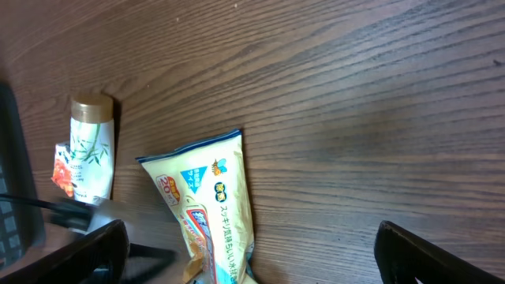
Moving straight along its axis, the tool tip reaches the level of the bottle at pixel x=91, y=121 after 23.4 centimeters.
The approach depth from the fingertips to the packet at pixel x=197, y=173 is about 17.7 centimeters.
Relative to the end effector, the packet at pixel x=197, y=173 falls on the left.
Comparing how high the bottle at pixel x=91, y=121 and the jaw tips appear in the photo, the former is higher.
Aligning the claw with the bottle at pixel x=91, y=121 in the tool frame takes 20.5 centimeters left and 4.2 centimeters down.
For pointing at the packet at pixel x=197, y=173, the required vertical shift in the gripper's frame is down.
